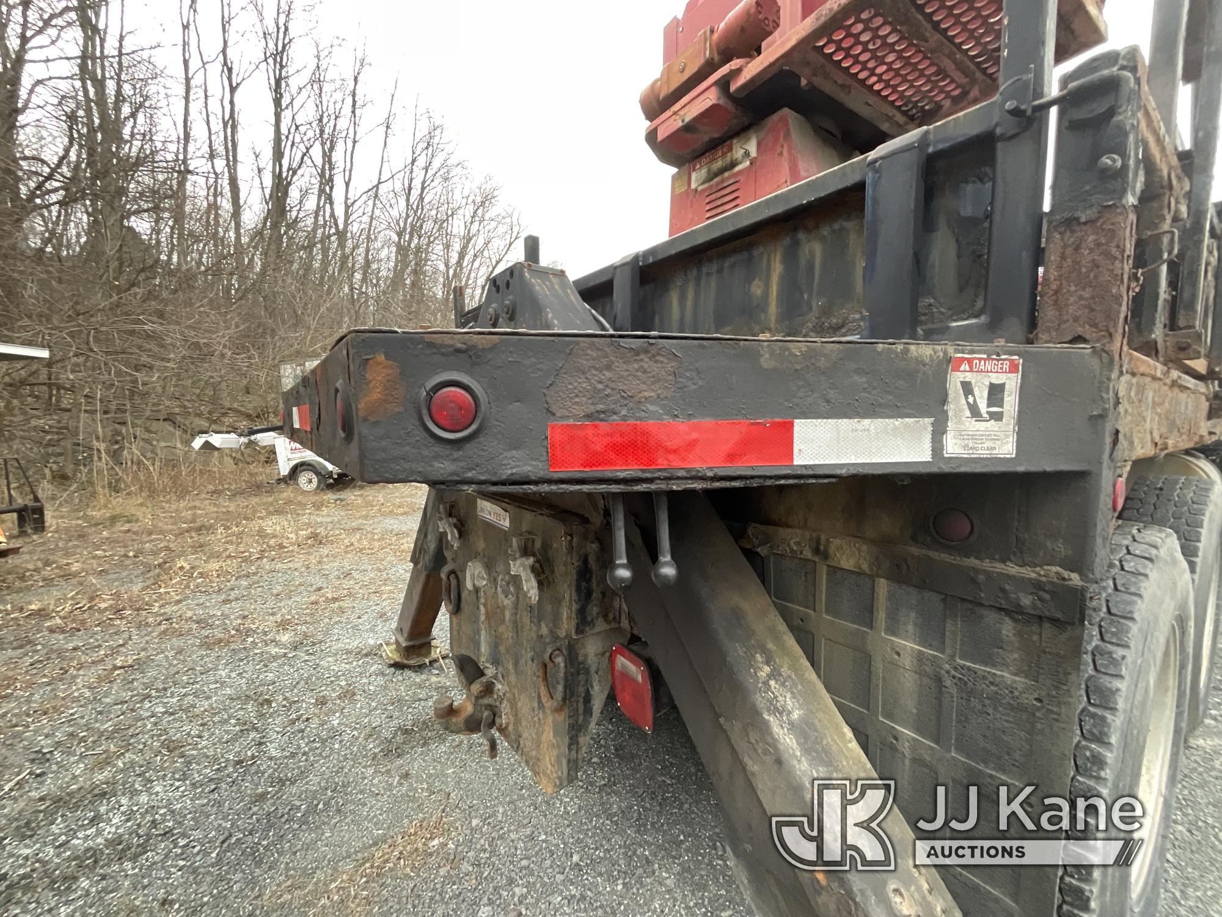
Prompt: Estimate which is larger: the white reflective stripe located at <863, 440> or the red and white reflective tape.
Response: the red and white reflective tape

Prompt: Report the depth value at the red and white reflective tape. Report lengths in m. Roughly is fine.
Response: 0.76 meters

